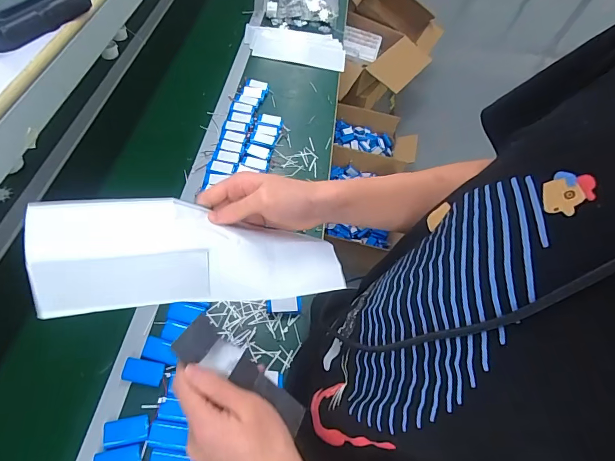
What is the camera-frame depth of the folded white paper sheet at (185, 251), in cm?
36.3
